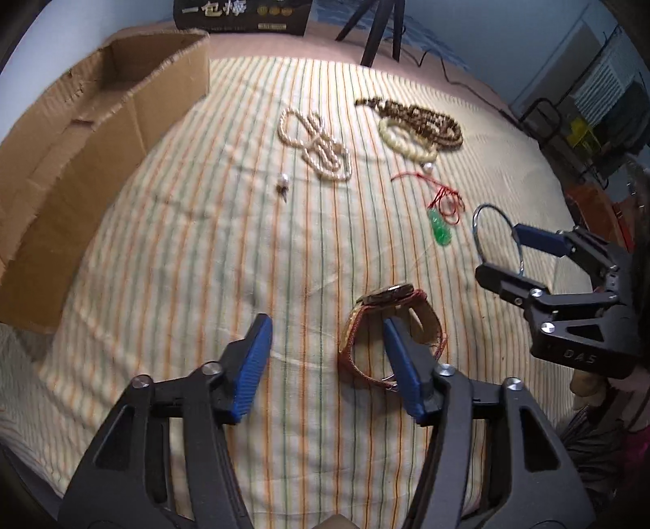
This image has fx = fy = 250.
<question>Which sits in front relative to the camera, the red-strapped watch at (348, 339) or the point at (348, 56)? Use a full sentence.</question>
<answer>In the comparison between the red-strapped watch at (348, 339) and the point at (348, 56), the closer to the camera is the red-strapped watch at (348, 339).</answer>
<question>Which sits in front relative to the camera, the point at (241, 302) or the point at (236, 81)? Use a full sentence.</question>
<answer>In the comparison between the point at (241, 302) and the point at (236, 81), the closer to the camera is the point at (241, 302).</answer>
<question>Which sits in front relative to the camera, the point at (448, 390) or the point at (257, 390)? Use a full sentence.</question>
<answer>In the comparison between the point at (448, 390) and the point at (257, 390), the closer to the camera is the point at (448, 390).</answer>
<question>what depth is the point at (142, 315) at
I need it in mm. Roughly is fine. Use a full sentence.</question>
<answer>Measured from the camera, the point at (142, 315) is 109 millimeters away.</answer>
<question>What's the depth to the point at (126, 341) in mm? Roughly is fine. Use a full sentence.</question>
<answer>The point at (126, 341) sits 100 millimeters from the camera.</answer>
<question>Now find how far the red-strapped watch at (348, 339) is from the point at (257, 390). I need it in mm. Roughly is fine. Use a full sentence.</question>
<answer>From the point at (257, 390) to the red-strapped watch at (348, 339) it is 54 millimeters.</answer>
